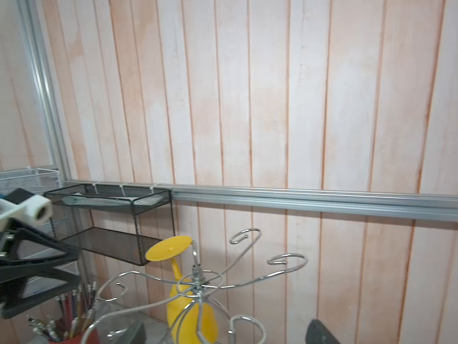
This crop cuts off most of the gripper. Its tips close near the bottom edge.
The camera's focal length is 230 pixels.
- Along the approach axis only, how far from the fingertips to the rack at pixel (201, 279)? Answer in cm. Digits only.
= 14.2
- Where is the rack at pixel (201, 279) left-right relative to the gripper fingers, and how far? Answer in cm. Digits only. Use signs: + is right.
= -2.6
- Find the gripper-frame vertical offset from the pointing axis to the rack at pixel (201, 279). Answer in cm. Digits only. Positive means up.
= -11.0
